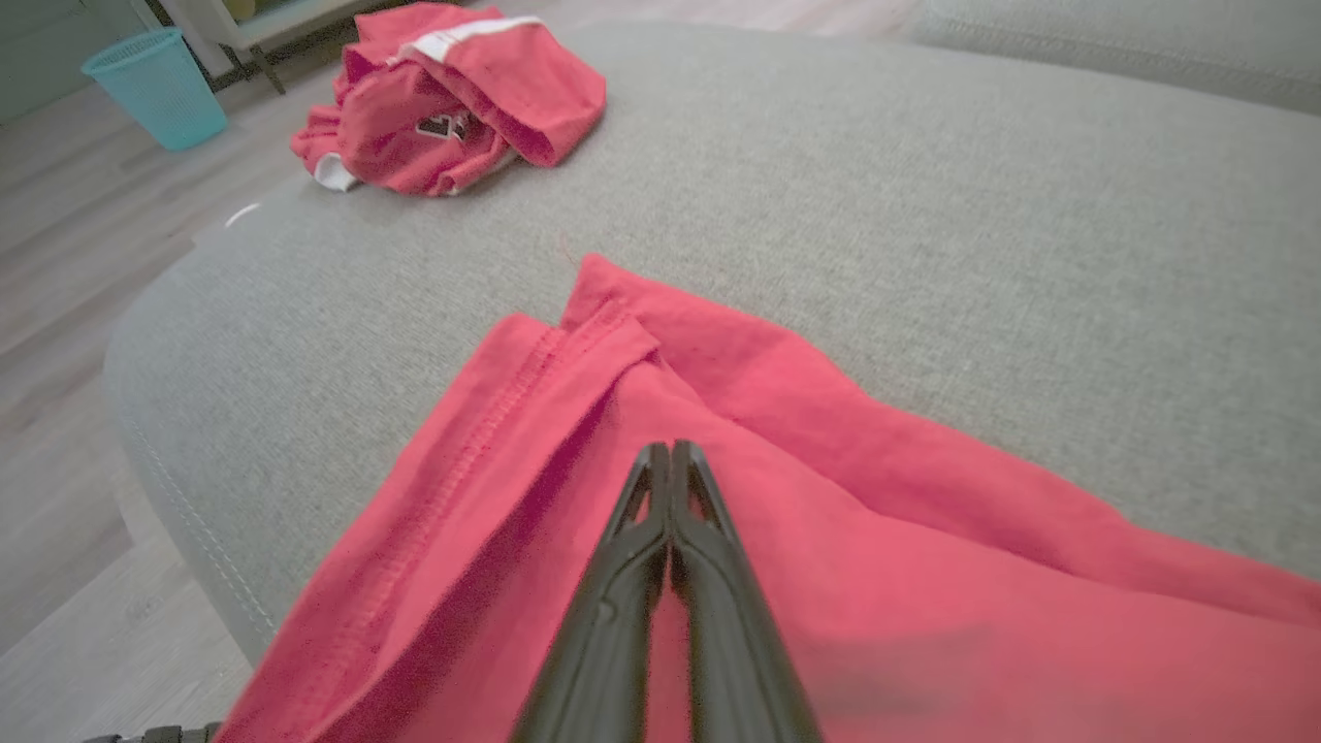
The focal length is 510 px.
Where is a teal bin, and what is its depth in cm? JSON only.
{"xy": [145, 70], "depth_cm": 119.3}
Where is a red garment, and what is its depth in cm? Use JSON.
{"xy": [465, 94], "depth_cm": 24.7}
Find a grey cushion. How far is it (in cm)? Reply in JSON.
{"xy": [1025, 230], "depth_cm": 18.1}
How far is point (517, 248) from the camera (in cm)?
22.8
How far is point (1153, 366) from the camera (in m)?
0.142
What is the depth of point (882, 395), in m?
0.152
